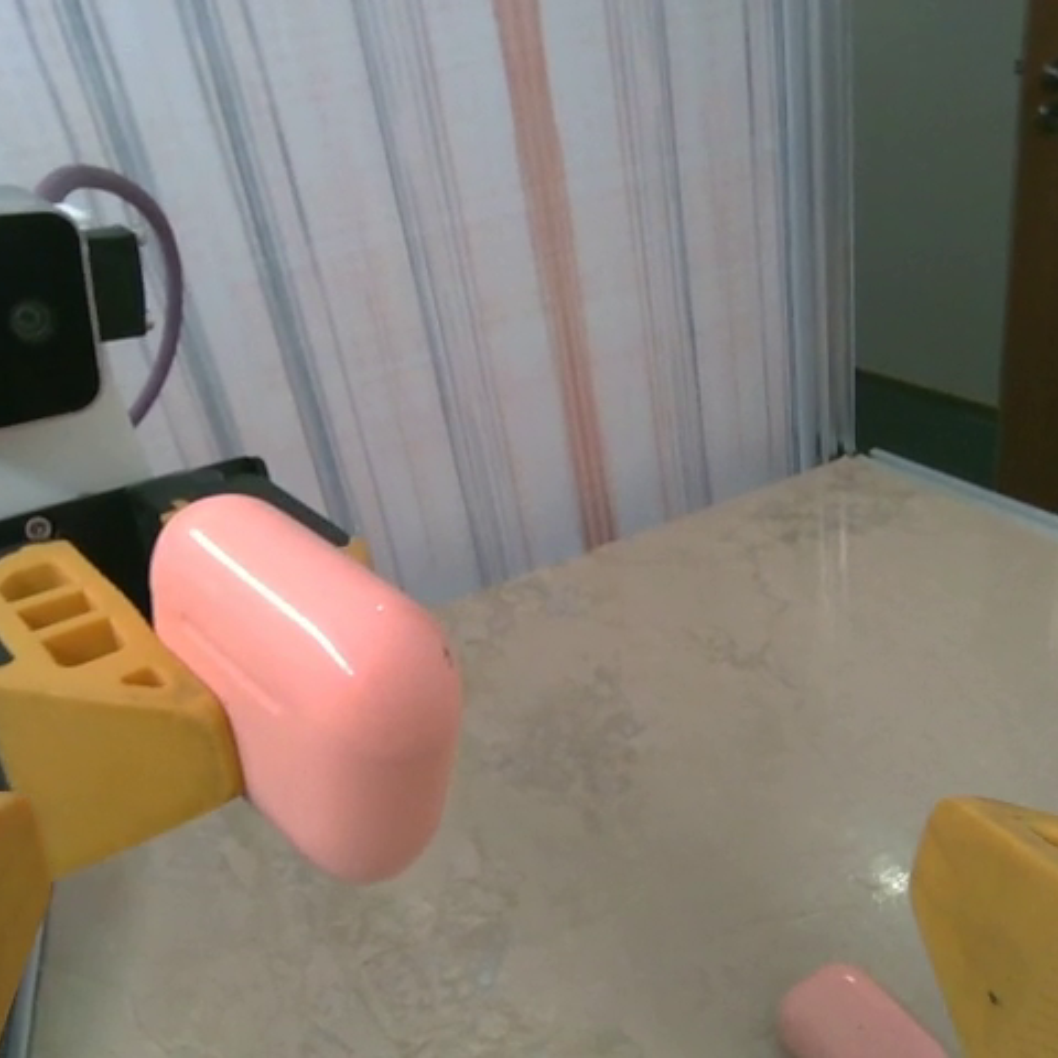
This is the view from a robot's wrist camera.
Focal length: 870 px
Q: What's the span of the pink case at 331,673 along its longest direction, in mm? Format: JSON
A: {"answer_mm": 59}
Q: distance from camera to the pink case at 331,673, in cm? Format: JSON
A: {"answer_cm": 10.5}
